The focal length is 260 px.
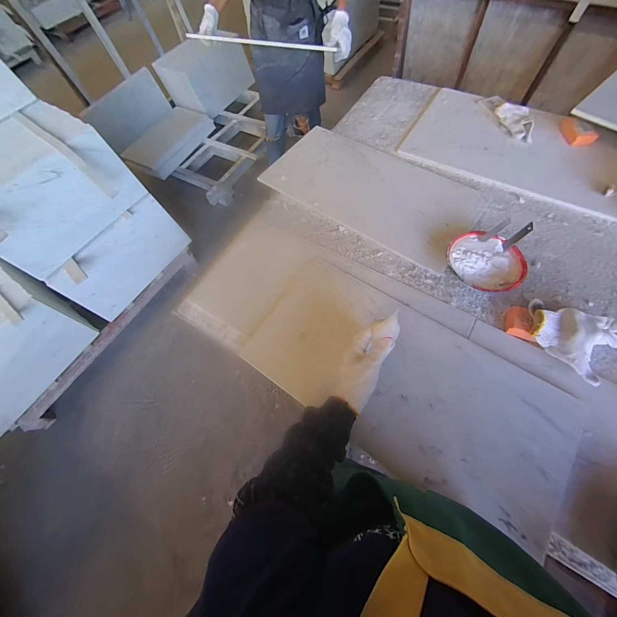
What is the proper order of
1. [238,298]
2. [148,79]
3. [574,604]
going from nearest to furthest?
[574,604] → [238,298] → [148,79]

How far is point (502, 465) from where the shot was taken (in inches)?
18.01

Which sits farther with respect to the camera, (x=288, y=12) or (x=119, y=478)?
(x=119, y=478)

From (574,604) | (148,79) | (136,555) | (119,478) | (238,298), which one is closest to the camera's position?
(574,604)

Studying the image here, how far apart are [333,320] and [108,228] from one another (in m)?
1.207

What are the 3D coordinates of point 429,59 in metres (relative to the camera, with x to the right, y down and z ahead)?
(0.702, -1.442, 1.533)

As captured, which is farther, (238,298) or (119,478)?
(119,478)

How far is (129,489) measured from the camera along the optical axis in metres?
1.208

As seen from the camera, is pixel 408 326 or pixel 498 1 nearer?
pixel 408 326

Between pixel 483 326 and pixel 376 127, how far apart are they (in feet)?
2.411

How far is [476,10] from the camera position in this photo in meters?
1.247

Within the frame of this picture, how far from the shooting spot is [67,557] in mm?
1077

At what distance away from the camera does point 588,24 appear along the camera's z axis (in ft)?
3.713

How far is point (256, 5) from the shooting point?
3.503 feet

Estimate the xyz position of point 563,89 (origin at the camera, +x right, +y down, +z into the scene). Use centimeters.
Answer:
(132.0, -113.1, 136.4)

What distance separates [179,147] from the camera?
5.813ft

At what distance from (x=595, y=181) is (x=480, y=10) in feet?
3.785

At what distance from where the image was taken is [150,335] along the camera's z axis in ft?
5.036

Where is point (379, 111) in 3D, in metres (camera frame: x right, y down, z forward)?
(0.249, -0.687, 0.923)

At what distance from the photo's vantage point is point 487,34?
1305 mm

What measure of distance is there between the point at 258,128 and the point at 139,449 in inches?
85.89

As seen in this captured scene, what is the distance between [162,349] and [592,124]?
6.173 ft

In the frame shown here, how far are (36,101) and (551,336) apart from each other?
1.967 meters
